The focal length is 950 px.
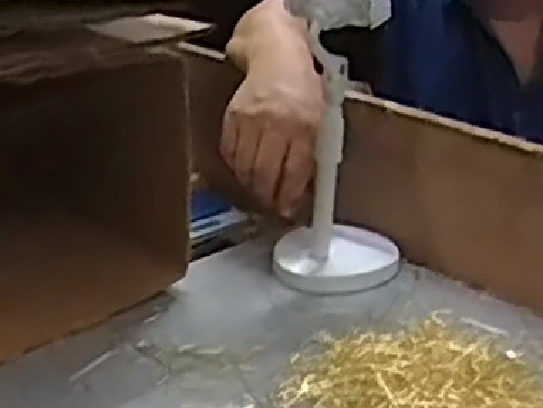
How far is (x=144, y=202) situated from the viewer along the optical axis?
829mm

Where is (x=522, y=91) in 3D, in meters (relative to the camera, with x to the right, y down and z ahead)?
(0.362, -0.162, 1.384)

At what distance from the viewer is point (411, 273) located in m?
0.936

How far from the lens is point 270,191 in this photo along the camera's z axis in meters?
0.916

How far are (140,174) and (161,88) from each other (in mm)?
80

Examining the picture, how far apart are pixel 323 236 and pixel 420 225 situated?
0.410 feet

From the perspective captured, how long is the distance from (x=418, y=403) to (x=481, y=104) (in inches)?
33.55

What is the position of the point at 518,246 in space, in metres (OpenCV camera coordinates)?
(0.238, 0.041, 0.918)

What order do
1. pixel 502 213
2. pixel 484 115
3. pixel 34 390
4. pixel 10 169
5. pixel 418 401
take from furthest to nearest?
pixel 484 115 > pixel 502 213 > pixel 10 169 > pixel 34 390 > pixel 418 401

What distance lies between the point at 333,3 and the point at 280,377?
31.4 centimetres

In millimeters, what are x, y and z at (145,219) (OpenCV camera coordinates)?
(-110, 14, 835)

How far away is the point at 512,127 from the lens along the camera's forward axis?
4.652ft

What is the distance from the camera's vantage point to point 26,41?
679 mm

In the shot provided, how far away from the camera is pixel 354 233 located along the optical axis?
0.959 m

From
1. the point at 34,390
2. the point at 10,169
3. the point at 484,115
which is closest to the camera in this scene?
the point at 34,390

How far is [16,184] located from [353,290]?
0.316m

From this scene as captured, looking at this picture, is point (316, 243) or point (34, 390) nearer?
point (34, 390)

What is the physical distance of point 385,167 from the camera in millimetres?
986

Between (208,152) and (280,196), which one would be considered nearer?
(280,196)

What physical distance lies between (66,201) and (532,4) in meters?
0.757

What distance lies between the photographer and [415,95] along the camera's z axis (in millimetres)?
1399

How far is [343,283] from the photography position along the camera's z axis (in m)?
0.877

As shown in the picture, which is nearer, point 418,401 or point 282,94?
point 418,401
